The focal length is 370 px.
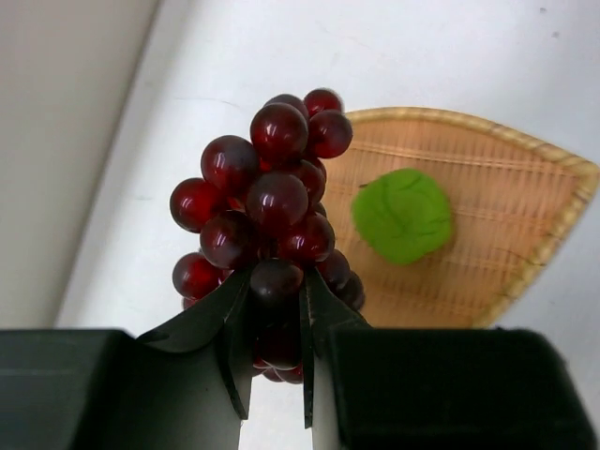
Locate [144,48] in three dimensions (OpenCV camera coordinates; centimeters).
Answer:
(-17.5, -21.3, 43.2)

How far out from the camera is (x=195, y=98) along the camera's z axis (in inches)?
15.78

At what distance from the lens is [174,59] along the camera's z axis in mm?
414

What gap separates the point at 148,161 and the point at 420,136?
297 millimetres

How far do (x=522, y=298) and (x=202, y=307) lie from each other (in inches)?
10.68

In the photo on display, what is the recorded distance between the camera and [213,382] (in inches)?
3.00

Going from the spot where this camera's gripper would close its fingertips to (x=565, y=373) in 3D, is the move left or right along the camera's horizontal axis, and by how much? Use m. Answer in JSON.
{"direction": "right", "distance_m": 0.030}

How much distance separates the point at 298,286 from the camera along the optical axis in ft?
0.40

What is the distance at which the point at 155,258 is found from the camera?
0.41 m

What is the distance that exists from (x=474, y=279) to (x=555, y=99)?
0.488ft

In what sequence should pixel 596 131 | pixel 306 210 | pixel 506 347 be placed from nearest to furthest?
pixel 506 347 → pixel 306 210 → pixel 596 131

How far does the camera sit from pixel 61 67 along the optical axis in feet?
1.23

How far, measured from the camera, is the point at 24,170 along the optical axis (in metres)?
0.38

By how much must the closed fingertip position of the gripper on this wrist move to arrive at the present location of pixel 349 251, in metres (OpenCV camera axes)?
(0.053, 0.003, 0.166)

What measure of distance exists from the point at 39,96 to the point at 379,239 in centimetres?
36.1

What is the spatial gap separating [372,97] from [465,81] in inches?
2.98

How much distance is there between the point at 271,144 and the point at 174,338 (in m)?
0.08

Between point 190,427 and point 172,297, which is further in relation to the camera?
point 172,297

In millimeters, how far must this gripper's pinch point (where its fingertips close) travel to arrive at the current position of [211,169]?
48

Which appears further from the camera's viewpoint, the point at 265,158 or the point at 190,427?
the point at 265,158

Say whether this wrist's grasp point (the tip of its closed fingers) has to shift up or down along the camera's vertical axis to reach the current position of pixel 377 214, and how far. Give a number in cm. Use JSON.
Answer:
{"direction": "up", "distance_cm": 2.7}

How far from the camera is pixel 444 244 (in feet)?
0.95

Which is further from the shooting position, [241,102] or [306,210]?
[241,102]

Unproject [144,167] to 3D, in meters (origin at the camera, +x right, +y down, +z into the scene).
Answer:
(-0.171, -0.071, 0.425)

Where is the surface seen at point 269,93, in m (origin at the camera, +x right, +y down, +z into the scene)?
(-0.023, -0.135, 0.366)

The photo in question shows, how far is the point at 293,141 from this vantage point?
0.443 feet

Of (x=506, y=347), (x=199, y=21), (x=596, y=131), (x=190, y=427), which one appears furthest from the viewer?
(x=199, y=21)
